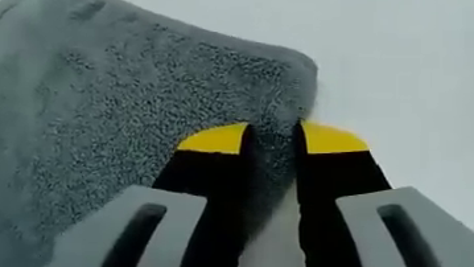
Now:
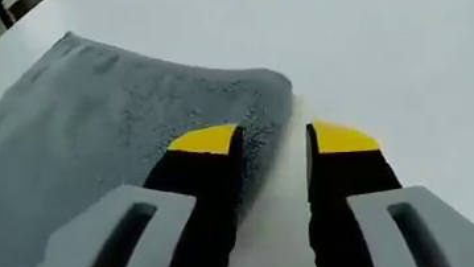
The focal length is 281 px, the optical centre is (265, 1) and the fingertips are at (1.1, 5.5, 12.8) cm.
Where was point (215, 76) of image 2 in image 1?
[222, 43]
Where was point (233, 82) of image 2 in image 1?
[242, 55]
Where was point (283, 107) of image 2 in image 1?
[304, 92]
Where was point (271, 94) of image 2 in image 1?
[288, 76]
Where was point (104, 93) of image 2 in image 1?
[85, 45]
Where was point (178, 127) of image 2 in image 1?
[179, 103]
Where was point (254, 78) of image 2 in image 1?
[267, 54]
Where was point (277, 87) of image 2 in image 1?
[296, 69]
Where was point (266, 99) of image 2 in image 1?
[282, 81]
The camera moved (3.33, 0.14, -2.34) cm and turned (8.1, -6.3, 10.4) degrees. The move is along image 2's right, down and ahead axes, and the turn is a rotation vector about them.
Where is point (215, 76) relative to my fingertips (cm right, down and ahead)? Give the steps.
In image 1: (222, 43)
Lens distortion: small
With the camera's turn undone = (222, 43) rotated by (-8.1, 6.3, -10.4) degrees = (264, 89)
Shift in x = 264 − 215 = 49 px
Pixels from centre = 264 − 265 = -1 px
Depth = (focal length × move right − pixels from centre × move ahead) / shift = (281 × 3.33 − (-1) × (-2.34)) / 49 = (935.73 − 2.34) / 49 = 933.39 / 49 = 19.0 cm
Right of the camera ≈ -3.5 cm
Down from the camera ≈ 5.3 cm
From the fingertips = (right, down, depth) − fingertips = (-3.5, 5.3, 19.0) − (1.1, 5.5, 12.8) = (-4.6, -0.2, 6.2) cm
Would the fingertips close on that exact spot? no
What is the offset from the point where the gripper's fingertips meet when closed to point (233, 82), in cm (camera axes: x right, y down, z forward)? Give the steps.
In image 1: (242, 55)
Lens distortion: small
With the camera's turn undone = (242, 55) rotated by (-8.1, 6.3, -10.4) degrees = (287, 98)
Shift in x = 287 − 233 = 54 px
Pixels from centre = 287 − 265 = 22 px
Depth = (focal length × move right − pixels from centre × move ahead) / shift = (281 × 3.33 − 22 × (-2.34)) / 54 = (935.73 − (-51.48)) / 54 = 987.21 / 54 = 18.3 cm
Right of the camera ≈ -2.2 cm
Down from the camera ≈ 5.5 cm
From the fingertips = (right, down, depth) − fingertips = (-2.2, 5.5, 18.3) − (1.1, 5.5, 12.8) = (-3.3, 0.0, 5.5) cm
Would the fingertips close on that exact spot? no
